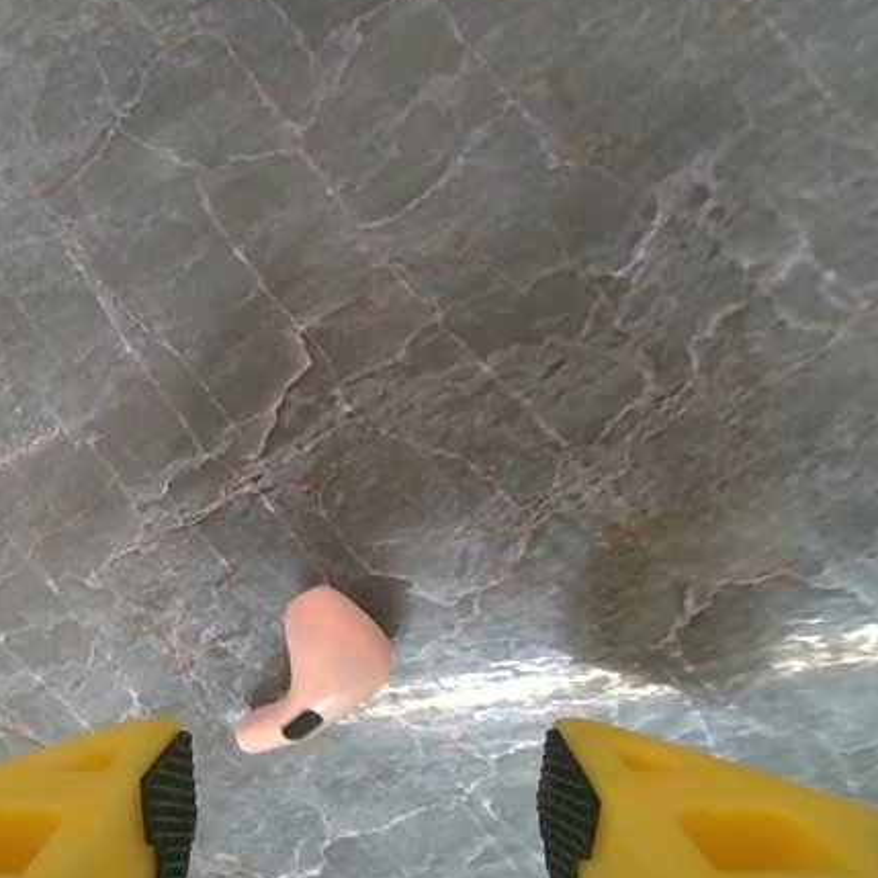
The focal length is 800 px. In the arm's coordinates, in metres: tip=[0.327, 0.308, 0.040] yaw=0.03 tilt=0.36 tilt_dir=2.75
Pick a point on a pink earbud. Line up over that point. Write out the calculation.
Pink earbud: pixel (340, 653)
Where the gripper would land: (415, 659)
Error right in the picture ≈ -0.009 m
Error up in the picture ≈ 0.003 m
Picture right, in the arm's axes = (cos(yaw), sin(yaw)) = (cos(0.03), sin(0.03)) = (1.000, 0.030)
Picture up, in the arm's axes = (-sin(yaw), cos(yaw)) = (-0.030, 1.000)
Move = error right × picture right + error up × picture up = -0.009 × (1.000, 0.030) + 0.003 × (-0.030, 1.000) = (-0.009, 0.003) m
New position = tip + move = (0.327, 0.308) + (-0.009, 0.003) = (0.318, 0.311) m
Length of the move = √((-0.009)² + 0.003²) = 0.009 m
Already lined up (within 0.02 m)? 0.009 < 0.02, so yes
